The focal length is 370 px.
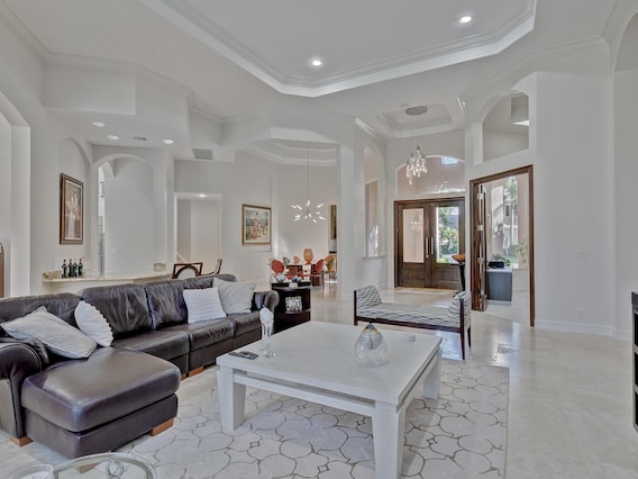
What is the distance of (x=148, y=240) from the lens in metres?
8.06

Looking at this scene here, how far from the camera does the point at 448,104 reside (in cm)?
718

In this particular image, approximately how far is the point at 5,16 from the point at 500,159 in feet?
21.7

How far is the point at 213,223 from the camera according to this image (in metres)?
11.0

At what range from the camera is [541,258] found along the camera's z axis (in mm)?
5133

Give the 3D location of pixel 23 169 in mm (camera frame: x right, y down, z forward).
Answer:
(-3762, -892, 4780)

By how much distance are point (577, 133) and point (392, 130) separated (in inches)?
186

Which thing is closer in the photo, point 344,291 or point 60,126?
point 60,126

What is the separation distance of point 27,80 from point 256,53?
2.94 m

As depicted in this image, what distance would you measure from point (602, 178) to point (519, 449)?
13.3 feet

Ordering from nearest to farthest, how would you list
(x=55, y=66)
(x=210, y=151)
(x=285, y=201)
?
(x=55, y=66) < (x=210, y=151) < (x=285, y=201)

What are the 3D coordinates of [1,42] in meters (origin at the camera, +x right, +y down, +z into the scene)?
(-3.51, -2.18, 4.16)

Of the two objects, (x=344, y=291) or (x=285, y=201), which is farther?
(x=285, y=201)

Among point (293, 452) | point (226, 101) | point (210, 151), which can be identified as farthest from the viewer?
point (210, 151)

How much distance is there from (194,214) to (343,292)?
217 inches

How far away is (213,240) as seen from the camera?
11.0 m

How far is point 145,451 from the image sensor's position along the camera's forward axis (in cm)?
229

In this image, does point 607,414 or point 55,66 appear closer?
point 607,414

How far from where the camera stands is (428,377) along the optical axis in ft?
9.77

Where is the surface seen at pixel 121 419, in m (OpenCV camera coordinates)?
(-1.18, 1.08, 2.24)

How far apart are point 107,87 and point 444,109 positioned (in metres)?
6.35

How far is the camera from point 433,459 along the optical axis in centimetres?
216

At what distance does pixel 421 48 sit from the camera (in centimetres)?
540
